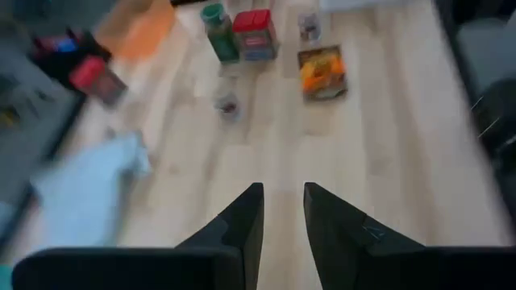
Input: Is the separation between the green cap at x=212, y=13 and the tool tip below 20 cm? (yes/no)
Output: No.
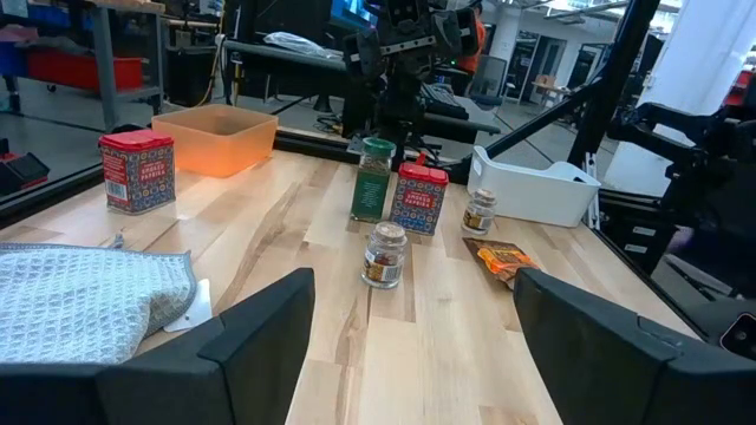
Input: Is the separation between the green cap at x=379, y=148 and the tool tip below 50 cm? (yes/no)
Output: Yes.
